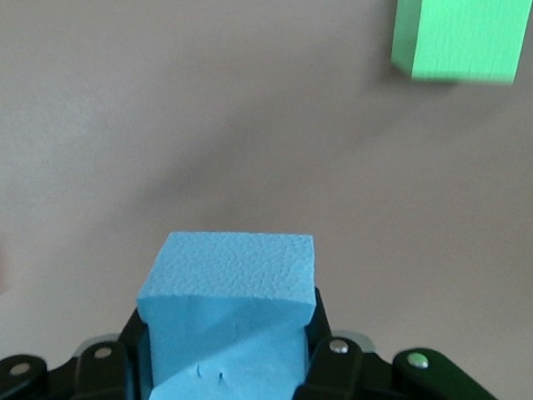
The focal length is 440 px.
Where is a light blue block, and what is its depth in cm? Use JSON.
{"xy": [226, 299], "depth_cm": 13.3}
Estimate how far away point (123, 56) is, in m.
0.33
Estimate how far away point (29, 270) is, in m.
0.40
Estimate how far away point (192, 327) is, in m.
0.13
